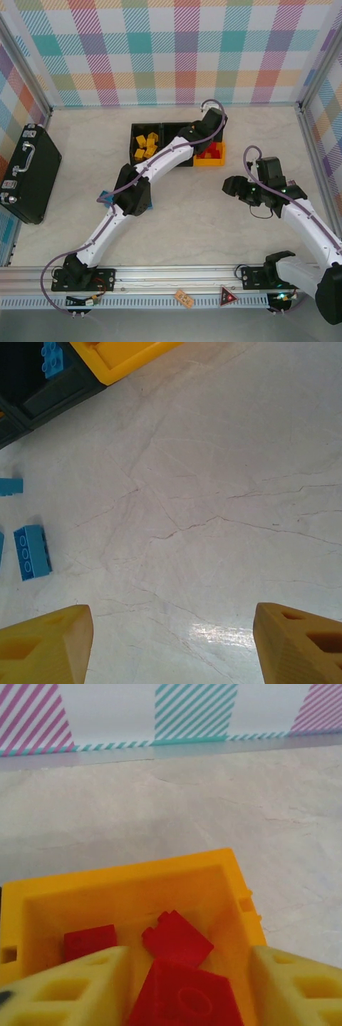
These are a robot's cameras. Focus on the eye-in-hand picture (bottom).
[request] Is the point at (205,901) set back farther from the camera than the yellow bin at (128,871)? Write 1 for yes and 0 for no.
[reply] 1
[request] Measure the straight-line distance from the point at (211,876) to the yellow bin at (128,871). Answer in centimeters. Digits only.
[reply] 5
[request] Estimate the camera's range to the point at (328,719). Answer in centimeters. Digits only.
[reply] 34
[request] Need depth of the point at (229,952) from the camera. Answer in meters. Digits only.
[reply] 0.17
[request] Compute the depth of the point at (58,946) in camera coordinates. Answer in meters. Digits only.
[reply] 0.17
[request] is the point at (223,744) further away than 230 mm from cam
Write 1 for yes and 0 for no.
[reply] 1
